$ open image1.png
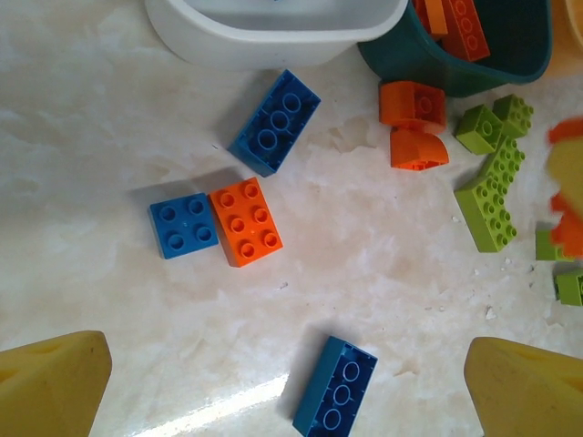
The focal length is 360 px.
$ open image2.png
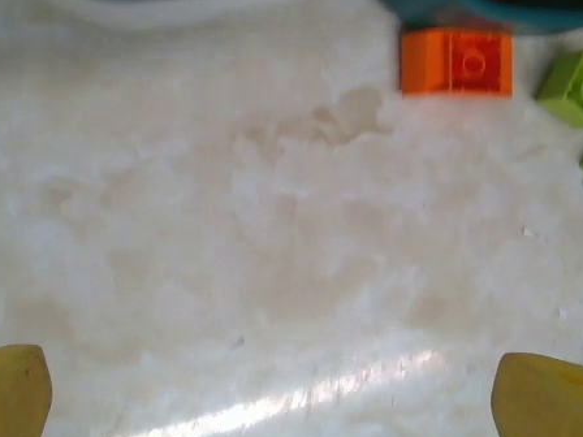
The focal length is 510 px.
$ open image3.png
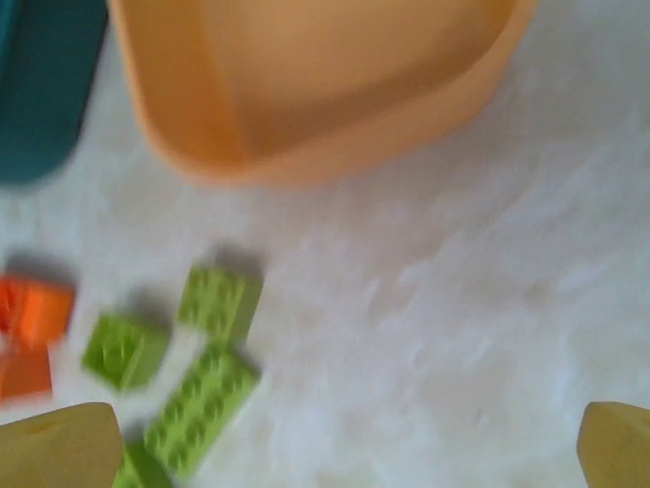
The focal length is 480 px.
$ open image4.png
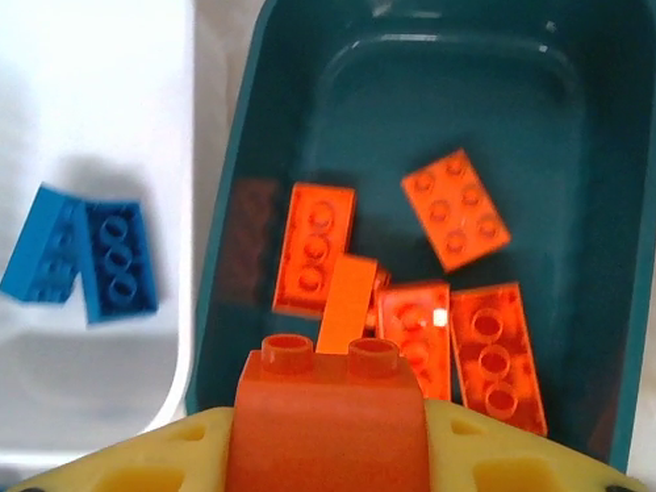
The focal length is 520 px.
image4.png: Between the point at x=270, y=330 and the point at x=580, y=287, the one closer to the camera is the point at x=580, y=287.
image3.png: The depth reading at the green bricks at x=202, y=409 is 0.232 m.
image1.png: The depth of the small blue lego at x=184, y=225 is 0.201 m.
